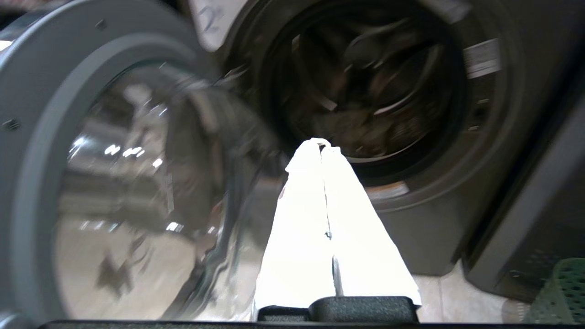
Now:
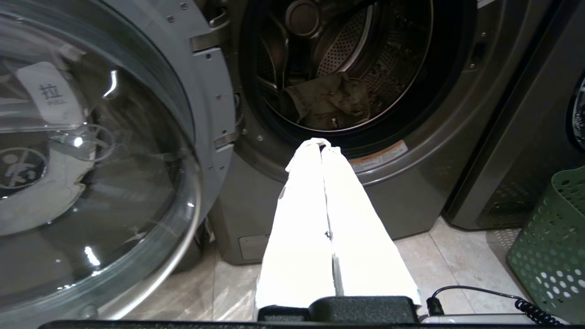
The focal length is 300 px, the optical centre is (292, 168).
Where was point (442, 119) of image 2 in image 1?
[442, 171]
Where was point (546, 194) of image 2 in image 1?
[551, 277]
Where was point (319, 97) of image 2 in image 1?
[343, 127]
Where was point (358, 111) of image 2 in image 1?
[375, 146]
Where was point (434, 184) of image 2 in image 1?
[435, 231]
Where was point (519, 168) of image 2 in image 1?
[539, 242]
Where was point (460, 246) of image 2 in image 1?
[468, 302]
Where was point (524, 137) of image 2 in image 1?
[540, 210]
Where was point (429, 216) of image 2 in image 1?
[436, 261]
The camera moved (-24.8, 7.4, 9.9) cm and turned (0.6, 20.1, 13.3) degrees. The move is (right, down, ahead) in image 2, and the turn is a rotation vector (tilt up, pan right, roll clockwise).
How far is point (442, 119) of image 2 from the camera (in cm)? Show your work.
Match in image 1: (442, 171)
Lens distortion: small
Without the rotation = (442, 171) rotated by (-0.6, -20.1, -13.3) degrees = (324, 154)
Parallax in x = 324 − 442 = -118 px
Pixels from centre = 324 − 292 = 32 px
Depth = (focal length × move right − pixels from centre × move ahead) / parallax = (300 × (-24.8) − 32 × 9.9) / (-118) = (-7440 − 316.8) / (-118) = -7756.8 / (-118) = 65.7 cm
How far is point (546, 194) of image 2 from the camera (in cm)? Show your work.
Match in image 1: (551, 277)
Lens distortion: small
Without the rotation = (551, 277) rotated by (-0.6, -20.1, -13.3) degrees = (420, 219)
Parallax in x = 420 − 546 = -126 px
Pixels from centre = 420 − 292 = 128 px
Depth = (focal length × move right − pixels from centre × move ahead) / parallax = (300 × (-24.8) − 128 × 9.9) / (-126) = (-7440 − 1267.2) / (-126) = -8707.2 / (-126) = 69.1 cm
